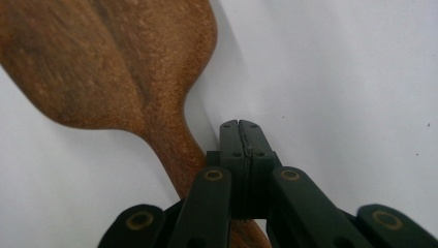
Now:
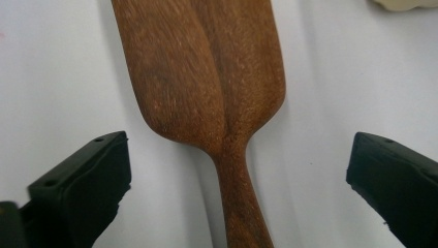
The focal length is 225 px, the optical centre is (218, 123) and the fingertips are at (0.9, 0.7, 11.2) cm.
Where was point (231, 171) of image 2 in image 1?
[168, 147]
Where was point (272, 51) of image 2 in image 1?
out of view
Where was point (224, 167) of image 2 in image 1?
[159, 146]
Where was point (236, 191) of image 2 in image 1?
[183, 171]
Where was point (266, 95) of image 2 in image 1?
[183, 35]
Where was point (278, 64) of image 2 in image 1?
out of view
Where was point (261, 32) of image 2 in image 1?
out of view
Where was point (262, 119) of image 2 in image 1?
[190, 69]
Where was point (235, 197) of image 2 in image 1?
[185, 179]
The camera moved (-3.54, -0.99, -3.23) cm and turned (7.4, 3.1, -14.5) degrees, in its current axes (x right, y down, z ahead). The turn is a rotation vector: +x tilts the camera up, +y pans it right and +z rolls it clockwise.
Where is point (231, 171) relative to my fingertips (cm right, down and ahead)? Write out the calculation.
Same point in image 1: (168, 147)
Lens distortion: small
Corrected for the turn = (168, 147) rotated by (-7.4, -3.1, 14.5) degrees = (146, 162)
Shift in x = 146 - 231 = -85 px
Pixels from centre = 146 - 218 = -72 px
Depth = (focal length * move right - pixels from centre * move ahead) / shift = (225 * (-3.54) - (-72) * (-3.23)) / (-85) = (-796.5 - 232.56) / (-85) = -1029.06 / (-85) = 12.1 cm
Right of the camera = (x - centre x) * depth / focal length = (231 - 218) * 12.1 / 225 = 0.7 cm
Down from the camera = (y - centre y) * depth / focal length = (171 - 123) * 12.1 / 225 = 2.6 cm
From the fingertips = (right, down, depth) - fingertips = (0.7, 2.6, 12.1) - (0.9, 0.7, 11.2) = (-0.2, 1.9, 0.9) cm
Would closing now pinch that exact spot? no
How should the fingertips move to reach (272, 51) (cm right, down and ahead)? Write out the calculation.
Same point in image 1: out of view, so can't triangulate
Estimated depth: about 11.9 cm
Right of the camera = (x - centre x) * depth / focal length = (272 - 218) * 11.9 / 225 = 2.9 cm
Down from the camera = (y - centre y) * depth / focal length = (51 - 123) * 11.9 / 225 = -3.8 cm
From the fingertips = (right, down, depth) - fingertips = (2.9, -3.8, 11.9) - (0.9, 0.7, 11.2) = (2.0, -4.5, 0.7) cm
Would closing now pinch that exact spot? no
